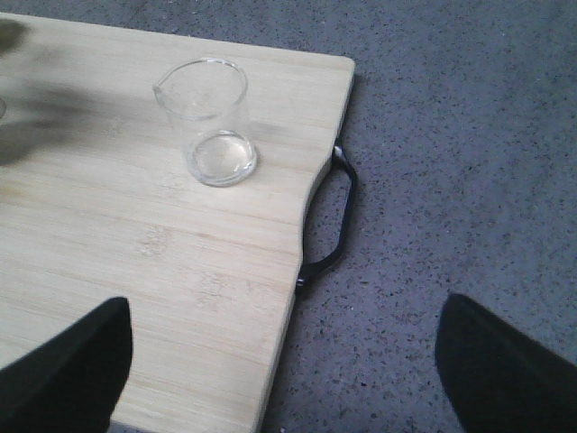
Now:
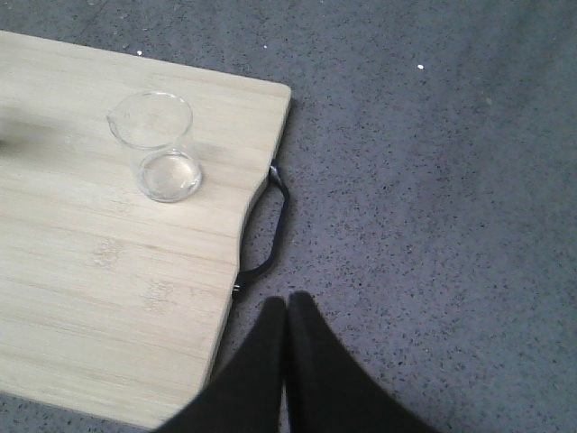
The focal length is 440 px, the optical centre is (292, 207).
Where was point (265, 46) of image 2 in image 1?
[323, 22]
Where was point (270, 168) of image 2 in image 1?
[334, 148]
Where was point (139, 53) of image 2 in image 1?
[189, 35]
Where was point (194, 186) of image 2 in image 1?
[249, 168]
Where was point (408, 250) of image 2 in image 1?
[506, 240]
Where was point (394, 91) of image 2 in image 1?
[473, 61]
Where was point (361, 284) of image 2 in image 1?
[449, 280]
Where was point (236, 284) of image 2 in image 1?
[300, 278]
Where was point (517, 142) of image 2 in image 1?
out of view
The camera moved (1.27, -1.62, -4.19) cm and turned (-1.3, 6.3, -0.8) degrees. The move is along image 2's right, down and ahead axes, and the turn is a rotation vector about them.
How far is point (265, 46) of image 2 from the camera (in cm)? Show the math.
Same point in image 1: (323, 22)
Lens distortion: small
Without the rotation = (323, 22) rotated by (1.3, -6.3, 0.8) degrees = (277, 11)
Disparity in y = 11 - 46 = -35 px
Pixels from centre = 11 - 207 = -196 px
Depth = (focal length * move down - pixels from centre * move ahead) / disparity = (440 * (-1.62) - (-196) * (-4.19)) / (-35) = (-712.8 - 821.24) / (-35) = -1534.04 / (-35) = 43.8 cm
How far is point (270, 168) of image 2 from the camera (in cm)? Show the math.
Same point in image 1: (334, 148)
Lens distortion: small
Without the rotation = (334, 148) rotated by (1.3, -6.3, 0.8) degrees = (286, 138)
Disparity in y = 138 - 168 = -30 px
Pixels from centre = 138 - 207 = -69 px
Depth = (focal length * move down - pixels from centre * move ahead) / disparity = (440 * (-1.62) - (-69) * (-4.19)) / (-30) = (-712.8 - 289.11) / (-30) = -1001.91 / (-30) = 33.4 cm
